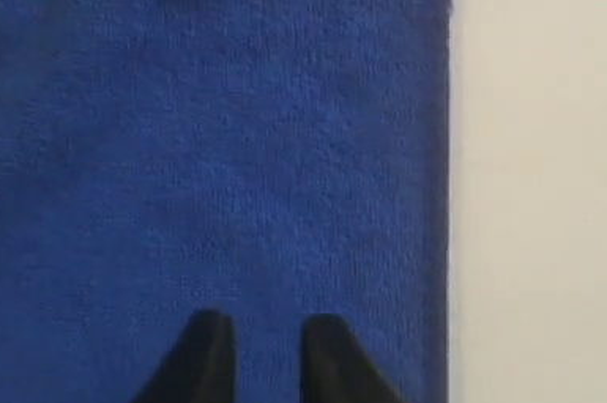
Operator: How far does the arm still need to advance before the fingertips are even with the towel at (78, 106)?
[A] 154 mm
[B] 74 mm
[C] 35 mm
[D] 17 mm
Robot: B
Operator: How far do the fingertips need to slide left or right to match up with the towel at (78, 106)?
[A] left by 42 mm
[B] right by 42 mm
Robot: A
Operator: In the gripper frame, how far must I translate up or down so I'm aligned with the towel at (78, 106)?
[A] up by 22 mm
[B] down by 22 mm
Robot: A
